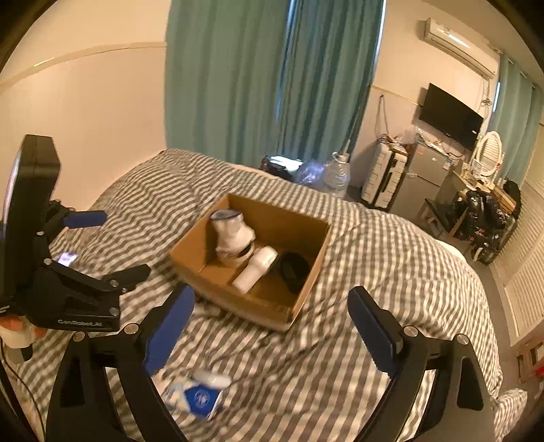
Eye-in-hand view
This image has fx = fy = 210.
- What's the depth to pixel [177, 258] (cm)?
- 34 cm, roughly.
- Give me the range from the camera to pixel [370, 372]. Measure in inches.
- Its depth is about 8 in.
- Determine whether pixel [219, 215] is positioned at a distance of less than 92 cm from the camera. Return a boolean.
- true
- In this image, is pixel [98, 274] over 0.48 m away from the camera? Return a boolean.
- false
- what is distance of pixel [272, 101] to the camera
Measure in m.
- Maybe 1.82 m.
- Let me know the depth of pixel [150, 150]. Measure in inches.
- About 32 in.
